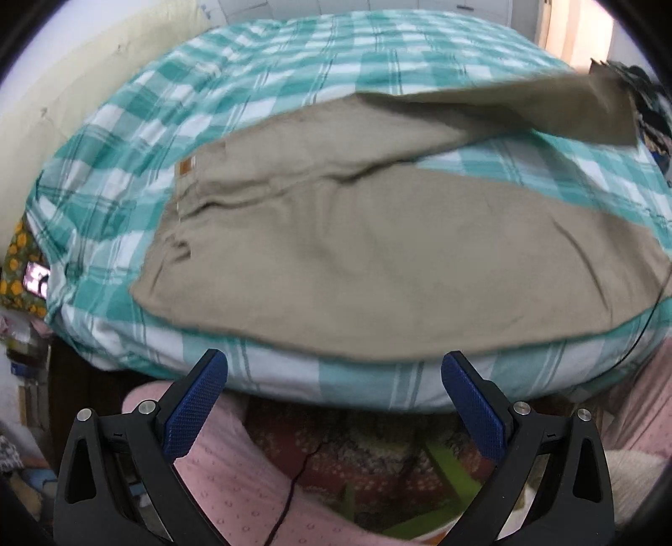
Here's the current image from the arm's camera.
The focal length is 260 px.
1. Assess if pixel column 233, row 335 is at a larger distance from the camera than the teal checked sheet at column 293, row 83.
no
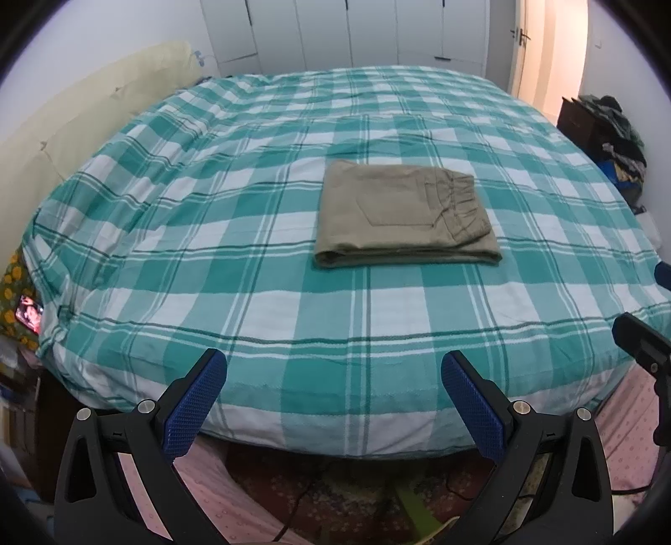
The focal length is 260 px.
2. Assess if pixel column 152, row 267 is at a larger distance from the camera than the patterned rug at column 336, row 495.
no
